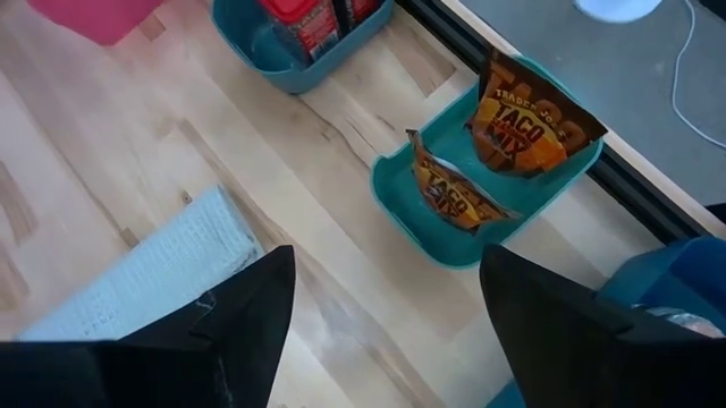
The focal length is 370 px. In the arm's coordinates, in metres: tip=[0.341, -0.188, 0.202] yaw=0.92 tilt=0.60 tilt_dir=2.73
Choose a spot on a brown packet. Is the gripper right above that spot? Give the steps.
Brown packet: pixel (459, 202)
Where the gripper would land: (414, 278)
Offset right in the picture ≈ 0.033 m
Offset up in the picture ≈ 0.046 m
Picture right, in the arm's axes = (cos(yaw), sin(yaw)) = (cos(0.92), sin(0.92)) = (0.606, 0.796)
Picture up, in the arm's axes = (-sin(yaw), cos(yaw)) = (-0.796, 0.606)
Move = offset right * picture right + offset up * picture up = 0.033 * (0.606, 0.796) + 0.046 * (-0.796, 0.606) = (-0.017, 0.054) m
New position = tip + move = (0.341, -0.188) + (-0.017, 0.054) = (0.324, -0.134) m
Length of the move = sqrt((-0.017)^2 + 0.054^2) = 0.057 m
Lined up (within 0.02 m)? 0.057 >= 0.02, so no
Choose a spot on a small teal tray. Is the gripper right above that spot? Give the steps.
Small teal tray: pixel (243, 23)
Where the gripper would land: (414, 278)
Offset right in the picture ≈ -0.148 m
Offset up in the picture ≈ 0.231 m
Picture right, in the arm's axes = (cos(yaw), sin(yaw)) = (cos(0.92), sin(0.92)) = (0.606, 0.796)
Picture up, in the arm's axes = (-sin(yaw), cos(yaw)) = (-0.796, 0.606)
Move = offset right * picture right + offset up * picture up = -0.148 * (0.606, 0.796) + 0.231 * (-0.796, 0.606) = (-0.274, 0.022) m
New position = tip + move = (0.341, -0.188) + (-0.274, 0.022) = (0.067, -0.166) m
Length of the move = sqrt((-0.274)^2 + 0.022^2) = 0.275 m
Lined up (within 0.02 m)? 0.275 >= 0.02, so no
